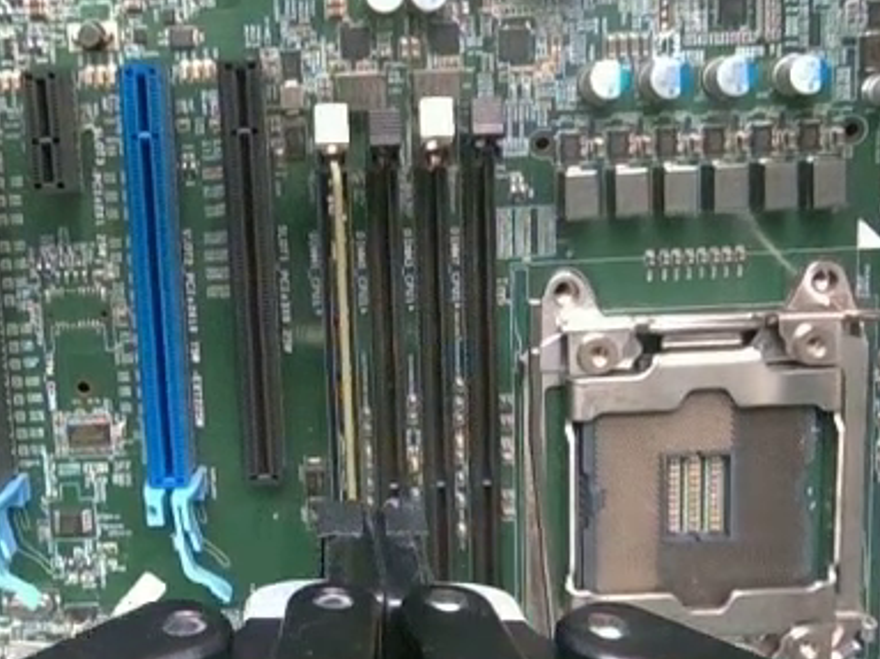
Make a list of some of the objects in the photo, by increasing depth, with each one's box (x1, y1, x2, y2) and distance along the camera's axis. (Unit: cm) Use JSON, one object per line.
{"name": "silver capacitor", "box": [772, 53, 827, 99], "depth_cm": 18.4}
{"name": "silver capacitor", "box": [577, 60, 627, 108], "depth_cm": 18.5}
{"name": "black PCI slot", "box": [25, 69, 83, 193], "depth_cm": 18.6}
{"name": "black PCI slot", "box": [218, 62, 285, 484], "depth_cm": 19.3}
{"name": "black RAM slot", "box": [414, 161, 457, 579], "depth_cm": 19.3}
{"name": "blue PCI slot", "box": [117, 62, 232, 602], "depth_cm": 19.4}
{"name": "black RAM slot", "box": [365, 147, 407, 498], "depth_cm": 19.6}
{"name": "black RAM slot", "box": [462, 140, 501, 586], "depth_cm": 19.7}

